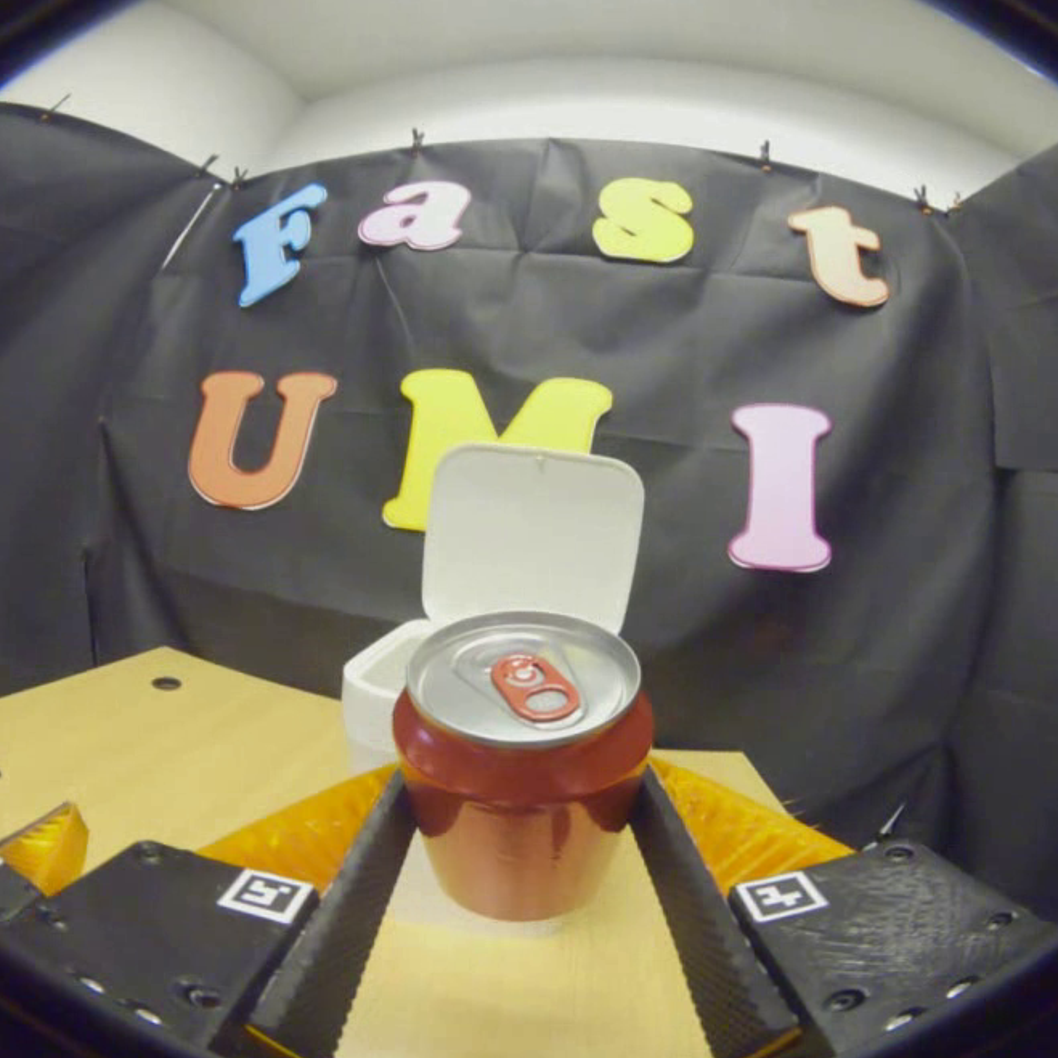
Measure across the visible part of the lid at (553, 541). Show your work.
Real span: about 18.9 cm
Endpoints: (425, 529), (636, 550)
Apparent span = sqrt((636 - 425)^2 + (550 - 529)^2) = 212 px
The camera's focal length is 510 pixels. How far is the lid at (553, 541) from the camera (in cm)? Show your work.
Distance = focal length * real span / apparent span = 510 * 18.9 / 212 = 45.5 cm
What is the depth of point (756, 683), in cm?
73.5
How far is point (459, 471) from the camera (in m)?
0.45
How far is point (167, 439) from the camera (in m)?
0.82
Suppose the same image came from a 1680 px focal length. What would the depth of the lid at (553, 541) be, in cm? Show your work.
Distance = focal length * real span / apparent span = 1680 * 18.9 / 212 = 149.8 cm
